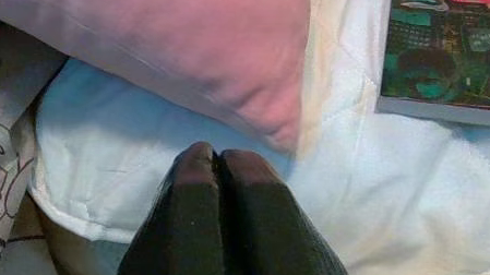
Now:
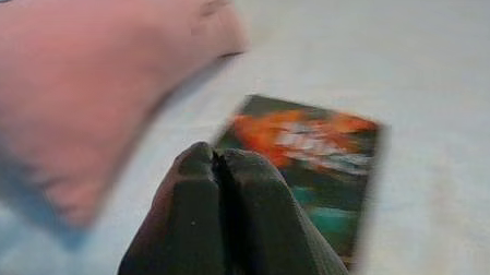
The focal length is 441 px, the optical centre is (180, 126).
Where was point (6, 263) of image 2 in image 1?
hidden
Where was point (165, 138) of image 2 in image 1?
[320, 10]
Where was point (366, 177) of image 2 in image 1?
out of view
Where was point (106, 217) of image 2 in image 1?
[301, 133]
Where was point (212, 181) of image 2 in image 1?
on the gripper
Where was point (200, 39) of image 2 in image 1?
out of view
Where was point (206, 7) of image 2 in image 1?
out of view
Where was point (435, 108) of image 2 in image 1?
out of view
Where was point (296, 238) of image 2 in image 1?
on the gripper
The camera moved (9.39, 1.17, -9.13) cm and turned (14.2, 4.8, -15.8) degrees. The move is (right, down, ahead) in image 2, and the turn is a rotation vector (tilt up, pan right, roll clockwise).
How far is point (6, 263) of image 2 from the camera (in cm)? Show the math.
Same point in image 1: hidden, so can't triangulate
Estimated depth ≈ 33.7 cm
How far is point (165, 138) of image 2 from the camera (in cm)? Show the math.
Same point in image 1: (320, 10)
Lens distortion: small
Corrected for the turn = (320, 10) rotated by (-14.2, -4.8, 15.8) degrees = (288, 157)
Disparity in x = 288 − 165 = 123 px
Pixels from centre = 288 − 180 = 108 px
Depth = (focal length × move right − pixels from centre × move ahead) ÷ disparity = (441 × 9.39 − 108 × (-9.13)) ÷ 123 = (4140.99 − (-986.04)) ÷ 123 = 5127.03 ÷ 123 = 41.7 cm
